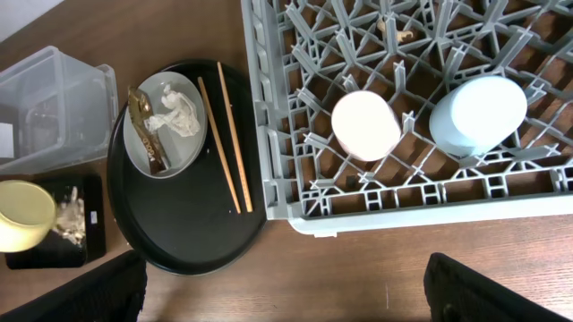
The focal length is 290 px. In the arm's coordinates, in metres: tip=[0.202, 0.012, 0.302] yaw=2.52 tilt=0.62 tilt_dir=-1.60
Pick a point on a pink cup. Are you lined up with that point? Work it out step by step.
Pink cup: pixel (367, 125)
Spot straight below the gripper: (372, 204)
Error right in the picture ≈ 0.005 m
Error up in the picture ≈ 0.085 m
Picture right, in the arm's axes = (cos(yaw), sin(yaw)) = (cos(2.52), sin(2.52)) = (-0.813, 0.582)
Picture up, in the arm's axes = (-sin(yaw), cos(yaw)) = (-0.582, -0.813)
Move = error right × picture right + error up × picture up = 0.005 × (-0.813, 0.582) + 0.085 × (-0.582, -0.813) = (-0.054, -0.066) m
Target = tip + move = (0.202, 0.012) + (-0.054, -0.066) = (0.148, -0.054) m
Distance to move = √((-0.054)² + (-0.066)²) = 0.085 m
Lined up (within 0.02 m)? 0.085 ≥ 0.02, so no
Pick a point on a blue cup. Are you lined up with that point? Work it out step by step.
Blue cup: pixel (477, 113)
Spot straight below the gripper: (372, 204)
Error right in the picture ≈ 0.099 m
Error up in the picture ≈ 0.089 m
Picture right, in the arm's axes = (cos(yaw), sin(yaw)) = (cos(2.52), sin(2.52)) = (-0.813, 0.582)
Picture up, in the arm's axes = (-sin(yaw), cos(yaw)) = (-0.582, -0.813)
Move = error right × picture right + error up × picture up = 0.099 × (-0.813, 0.582) + 0.089 × (-0.582, -0.813) = (-0.132, -0.015) m
Target = tip + move = (0.202, 0.012) + (-0.132, -0.015) = (0.070, -0.003) m
Distance to move = √((-0.132)² + (-0.015)²) = 0.133 m
Lined up (within 0.02 m)? 0.133 ≥ 0.02, so no
